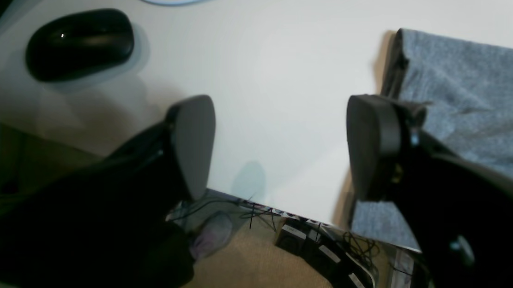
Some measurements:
Guess the length of the black computer mouse at (81, 44).
[a] 0.244 m [b] 0.114 m
Answer:
b
How much distance separates the camera from the grey fabric at (499, 91)?
[a] 0.224 m [b] 0.143 m [c] 0.351 m [d] 0.092 m
Answer:
a
How far into the scene is the black computer mouse at (81, 44), counting from the camera?
[a] 0.683 m [b] 0.252 m [c] 0.415 m [d] 1.125 m
Answer:
b
